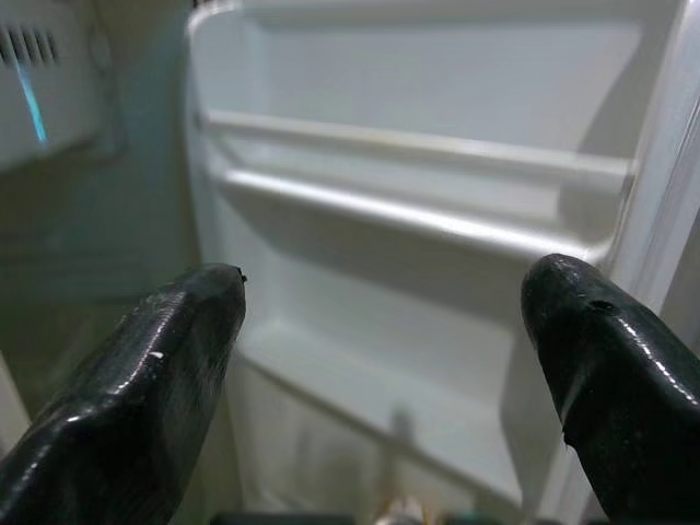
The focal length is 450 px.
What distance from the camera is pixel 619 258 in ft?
0.781

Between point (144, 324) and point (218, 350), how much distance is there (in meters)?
0.017

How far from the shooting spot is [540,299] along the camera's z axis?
0.093m

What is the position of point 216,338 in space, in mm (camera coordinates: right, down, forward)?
(-25, 14, 81)

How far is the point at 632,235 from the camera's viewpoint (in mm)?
233

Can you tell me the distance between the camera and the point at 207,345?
0.252ft

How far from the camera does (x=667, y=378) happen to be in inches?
2.38

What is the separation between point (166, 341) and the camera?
0.217 ft

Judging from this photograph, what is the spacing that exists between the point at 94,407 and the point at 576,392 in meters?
0.076

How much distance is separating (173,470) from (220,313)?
2.7 cm

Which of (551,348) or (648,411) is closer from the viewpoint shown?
(648,411)

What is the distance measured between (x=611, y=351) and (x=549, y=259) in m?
0.031

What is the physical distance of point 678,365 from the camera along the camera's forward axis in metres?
0.062

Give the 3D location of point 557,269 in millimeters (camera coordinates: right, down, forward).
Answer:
(42, 2, 91)

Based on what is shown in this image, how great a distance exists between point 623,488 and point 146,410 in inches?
2.82

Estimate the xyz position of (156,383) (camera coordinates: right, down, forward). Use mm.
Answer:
(-27, 17, 61)

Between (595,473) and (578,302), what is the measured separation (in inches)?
1.13

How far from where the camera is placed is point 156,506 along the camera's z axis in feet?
0.224

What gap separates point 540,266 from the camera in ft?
0.320

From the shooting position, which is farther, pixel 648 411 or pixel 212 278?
pixel 212 278
